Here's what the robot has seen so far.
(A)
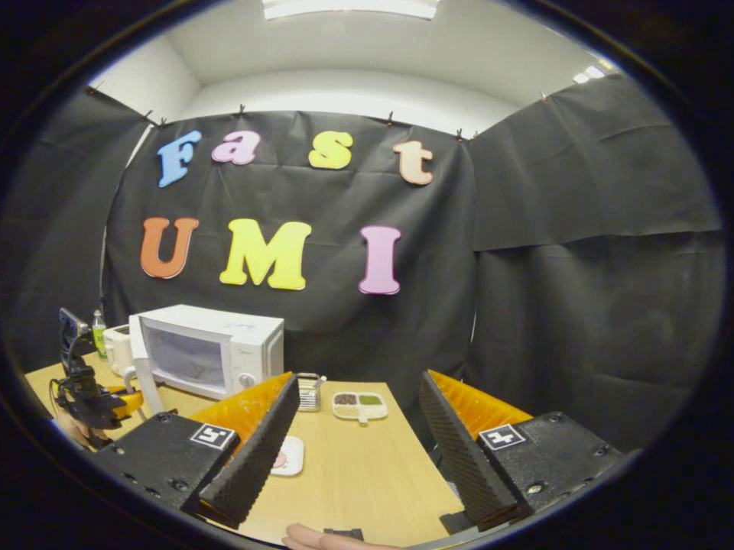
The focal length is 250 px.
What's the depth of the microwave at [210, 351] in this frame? approximately 61.1 centimeters
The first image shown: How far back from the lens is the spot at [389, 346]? approximately 96.8 centimeters
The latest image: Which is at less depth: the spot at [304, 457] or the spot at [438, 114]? the spot at [304, 457]
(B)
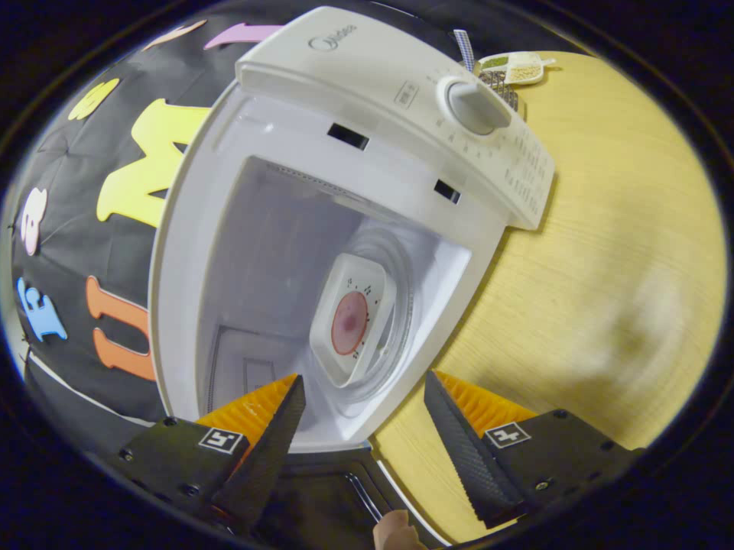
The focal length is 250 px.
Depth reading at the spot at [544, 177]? approximately 14.6 centimeters
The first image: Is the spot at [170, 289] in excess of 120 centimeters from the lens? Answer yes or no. no
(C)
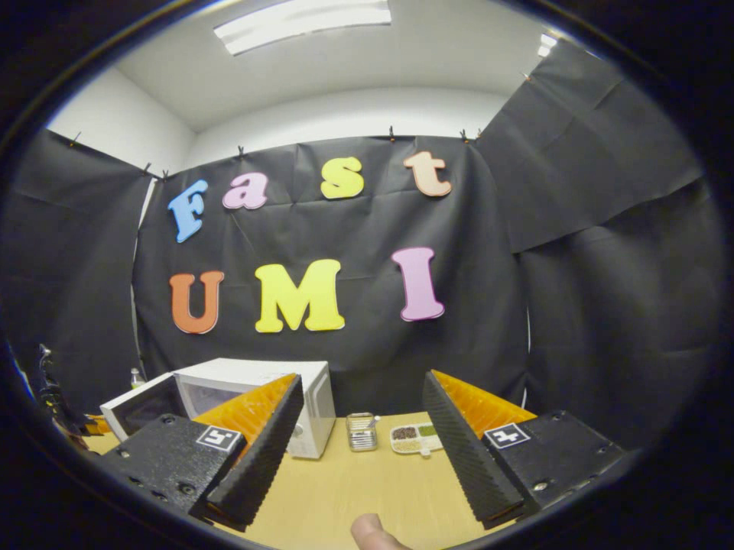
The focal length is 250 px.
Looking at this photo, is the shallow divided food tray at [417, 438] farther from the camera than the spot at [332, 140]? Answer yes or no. no
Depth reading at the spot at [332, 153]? approximately 102.5 centimeters
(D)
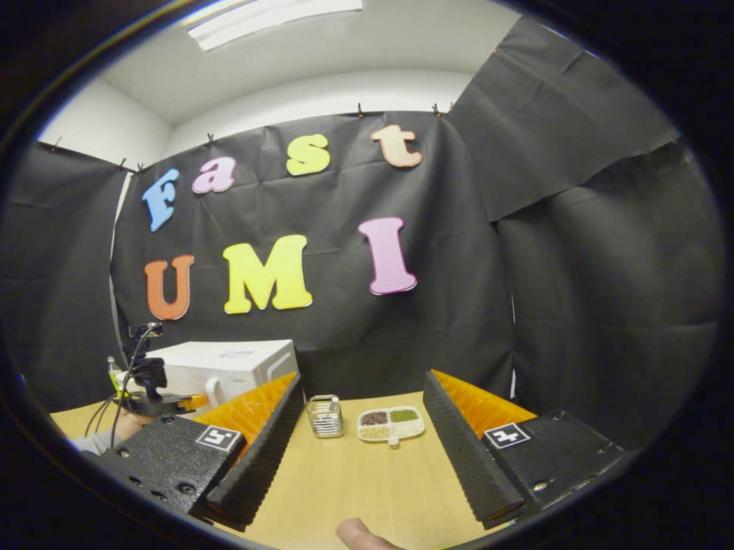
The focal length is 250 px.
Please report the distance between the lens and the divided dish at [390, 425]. approximately 50.9 centimeters
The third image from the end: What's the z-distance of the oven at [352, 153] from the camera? approximately 12.1 centimeters
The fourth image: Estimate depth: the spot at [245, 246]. approximately 88.8 centimeters
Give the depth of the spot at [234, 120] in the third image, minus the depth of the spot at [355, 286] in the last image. 55.4 centimeters
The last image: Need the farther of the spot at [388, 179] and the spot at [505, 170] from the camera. the spot at [388, 179]
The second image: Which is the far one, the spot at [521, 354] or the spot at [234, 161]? the spot at [521, 354]
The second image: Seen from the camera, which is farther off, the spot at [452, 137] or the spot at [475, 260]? the spot at [475, 260]
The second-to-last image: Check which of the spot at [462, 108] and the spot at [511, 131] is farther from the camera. the spot at [462, 108]
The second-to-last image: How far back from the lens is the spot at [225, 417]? approximately 8.0 centimeters
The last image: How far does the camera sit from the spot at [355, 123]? approximately 95.1 centimeters
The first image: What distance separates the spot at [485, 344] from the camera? approximately 91.0 centimeters
